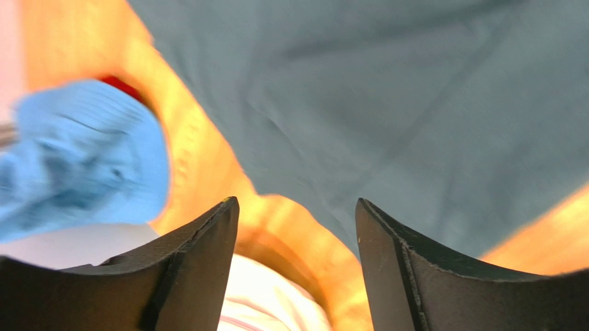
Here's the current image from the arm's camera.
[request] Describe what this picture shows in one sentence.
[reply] Two black gripper fingers reach in from the bottom over an orange surface with a large dark cloth, a crumpled blue fabric item on the left and a pale striped item at the bottom.
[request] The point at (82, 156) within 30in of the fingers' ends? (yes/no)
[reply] yes
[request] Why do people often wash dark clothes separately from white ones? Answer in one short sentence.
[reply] Dye from dark clothes can run and stain the white ones.
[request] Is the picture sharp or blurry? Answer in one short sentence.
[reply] The cloths and the surface under them look blurry.
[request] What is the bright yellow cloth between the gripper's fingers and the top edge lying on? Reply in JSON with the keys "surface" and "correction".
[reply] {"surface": "an orange surface", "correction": "The cloth there is dark grey-blue, not bright yellow."}
